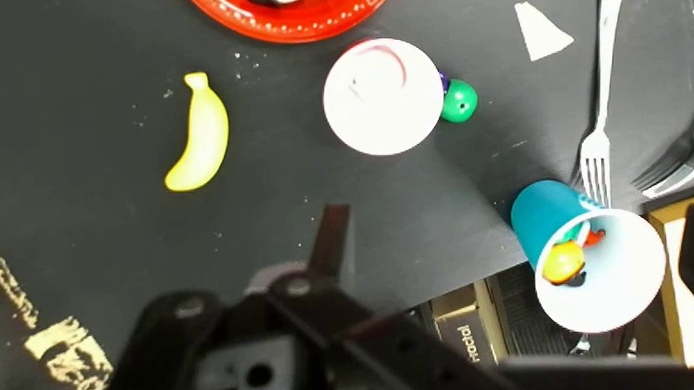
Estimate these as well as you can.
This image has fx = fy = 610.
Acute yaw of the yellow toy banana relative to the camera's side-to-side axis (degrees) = 76
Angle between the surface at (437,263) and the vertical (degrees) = 90
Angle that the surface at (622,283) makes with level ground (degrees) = 79
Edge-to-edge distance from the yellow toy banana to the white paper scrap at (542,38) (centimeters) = 24.4
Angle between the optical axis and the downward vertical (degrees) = 20
